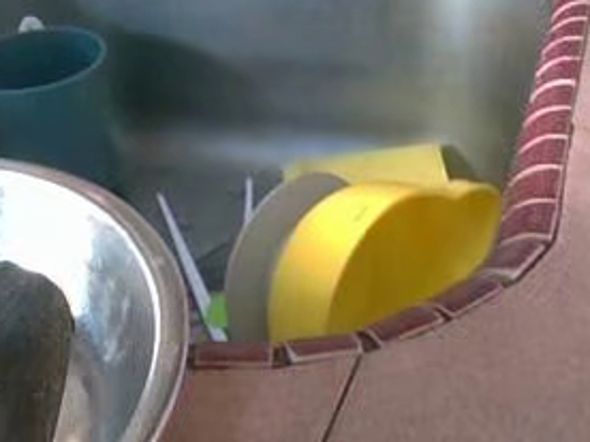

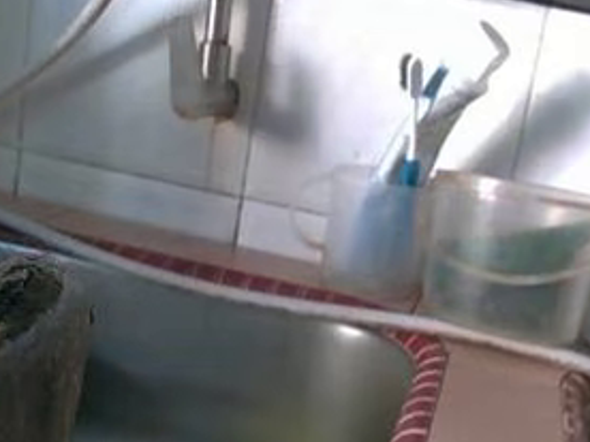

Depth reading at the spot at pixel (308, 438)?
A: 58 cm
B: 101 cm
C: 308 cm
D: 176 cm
A

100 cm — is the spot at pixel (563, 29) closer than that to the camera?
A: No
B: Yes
B

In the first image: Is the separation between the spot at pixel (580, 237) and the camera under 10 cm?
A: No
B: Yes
A

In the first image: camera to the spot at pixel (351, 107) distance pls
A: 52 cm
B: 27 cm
A

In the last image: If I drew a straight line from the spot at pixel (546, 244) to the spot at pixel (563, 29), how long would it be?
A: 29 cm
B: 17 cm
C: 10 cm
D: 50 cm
B

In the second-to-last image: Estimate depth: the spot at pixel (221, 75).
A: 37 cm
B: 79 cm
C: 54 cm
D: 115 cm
C

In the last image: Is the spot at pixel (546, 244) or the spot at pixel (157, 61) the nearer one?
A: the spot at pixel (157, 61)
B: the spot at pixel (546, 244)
B

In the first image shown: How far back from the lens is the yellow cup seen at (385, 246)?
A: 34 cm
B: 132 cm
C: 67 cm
A

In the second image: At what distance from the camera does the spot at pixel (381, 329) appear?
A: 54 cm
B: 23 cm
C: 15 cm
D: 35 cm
A

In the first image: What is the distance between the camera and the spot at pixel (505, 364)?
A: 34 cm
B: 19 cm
B

